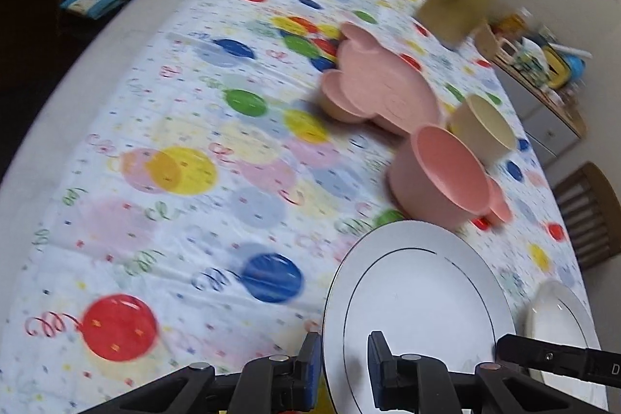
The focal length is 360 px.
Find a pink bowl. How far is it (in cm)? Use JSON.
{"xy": [444, 194], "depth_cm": 30.8}
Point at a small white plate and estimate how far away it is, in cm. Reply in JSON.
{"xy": [409, 282], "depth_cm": 19.3}
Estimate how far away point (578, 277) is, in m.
0.535
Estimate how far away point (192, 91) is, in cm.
28.6
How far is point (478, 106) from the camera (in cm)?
51.0
